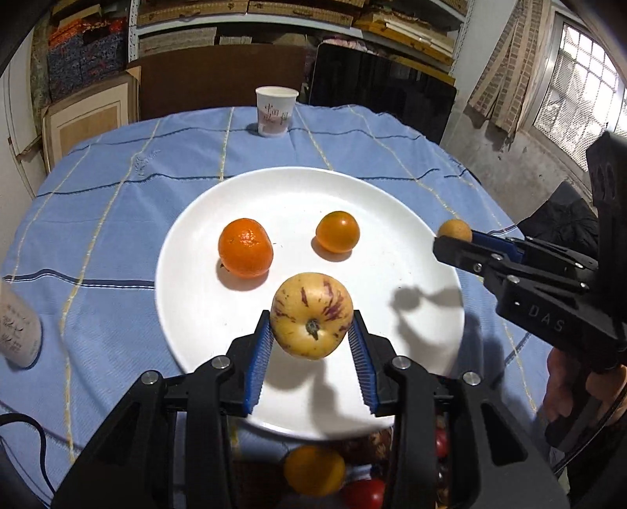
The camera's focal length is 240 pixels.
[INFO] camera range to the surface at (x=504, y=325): 0.208m
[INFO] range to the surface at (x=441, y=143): 1.460m
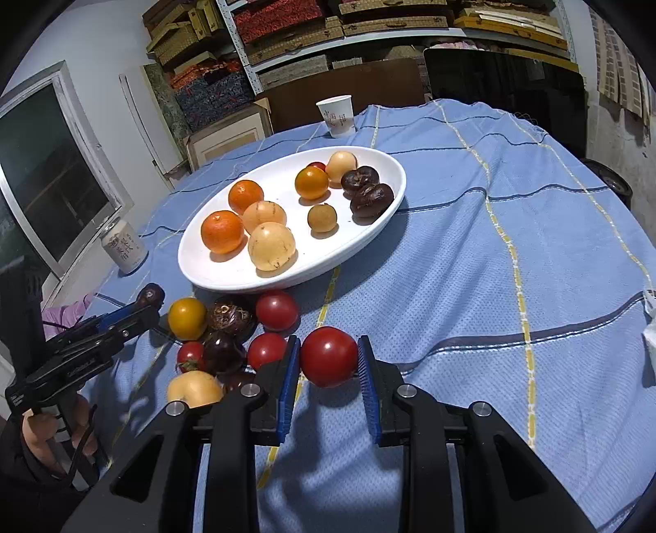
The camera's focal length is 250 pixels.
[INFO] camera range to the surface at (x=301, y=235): 0.242m
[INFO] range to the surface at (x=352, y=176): 0.252m
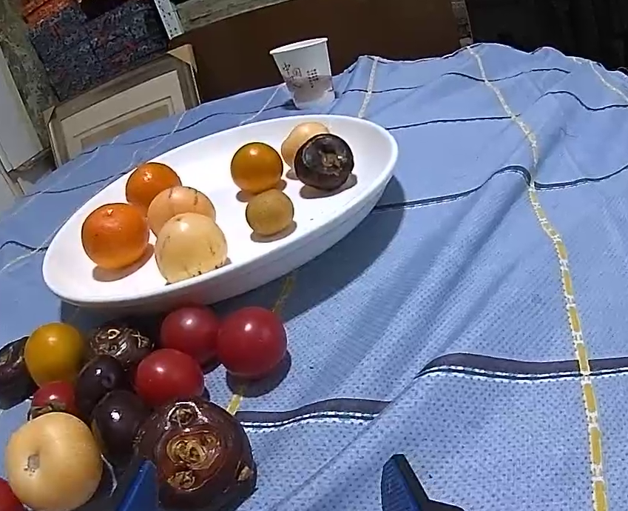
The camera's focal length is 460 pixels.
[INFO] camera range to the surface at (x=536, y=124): 0.336m
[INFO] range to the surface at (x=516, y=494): 0.119m
